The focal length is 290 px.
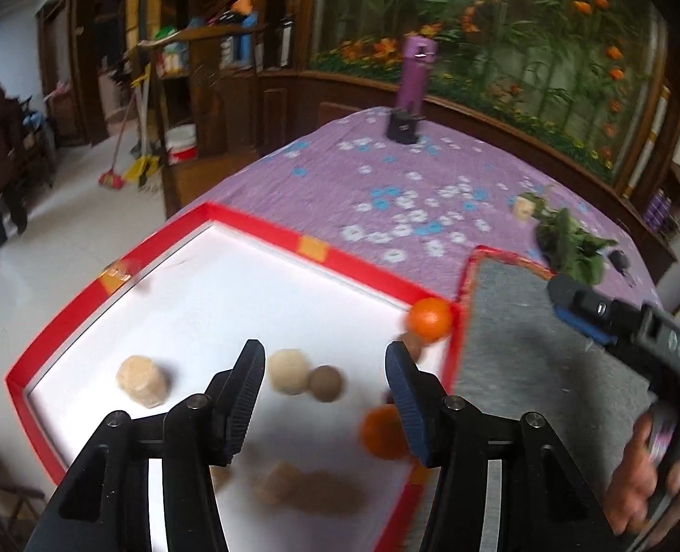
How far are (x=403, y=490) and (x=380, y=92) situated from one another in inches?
57.13

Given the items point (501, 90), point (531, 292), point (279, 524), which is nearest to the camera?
point (279, 524)

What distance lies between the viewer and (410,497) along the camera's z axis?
0.390 feet

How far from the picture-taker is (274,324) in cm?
20.6

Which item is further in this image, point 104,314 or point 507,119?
point 507,119

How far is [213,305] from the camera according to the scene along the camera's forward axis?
20.8 cm

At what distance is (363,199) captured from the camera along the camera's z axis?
1.153 ft

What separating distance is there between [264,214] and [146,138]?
2.153 m

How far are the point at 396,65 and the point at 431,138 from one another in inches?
33.98

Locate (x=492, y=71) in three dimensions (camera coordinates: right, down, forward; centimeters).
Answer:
(74.2, -96.8, 95.7)

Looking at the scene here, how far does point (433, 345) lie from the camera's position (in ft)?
0.697

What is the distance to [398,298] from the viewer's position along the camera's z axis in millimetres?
236

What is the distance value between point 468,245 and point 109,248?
1.697m

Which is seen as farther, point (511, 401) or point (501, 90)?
point (501, 90)

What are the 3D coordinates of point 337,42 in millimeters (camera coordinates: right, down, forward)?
(7, -1196, 1110)

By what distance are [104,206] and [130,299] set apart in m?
1.985

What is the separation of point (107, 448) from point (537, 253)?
0.457 metres

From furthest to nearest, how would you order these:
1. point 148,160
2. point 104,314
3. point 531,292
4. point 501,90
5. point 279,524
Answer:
point 148,160, point 501,90, point 531,292, point 104,314, point 279,524

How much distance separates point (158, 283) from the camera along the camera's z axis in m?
0.211

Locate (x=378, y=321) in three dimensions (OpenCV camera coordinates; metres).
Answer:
(0.031, 0.036, 0.223)

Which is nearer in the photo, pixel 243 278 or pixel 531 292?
pixel 243 278

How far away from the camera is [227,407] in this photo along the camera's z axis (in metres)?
0.074

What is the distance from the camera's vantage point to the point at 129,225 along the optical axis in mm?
1357
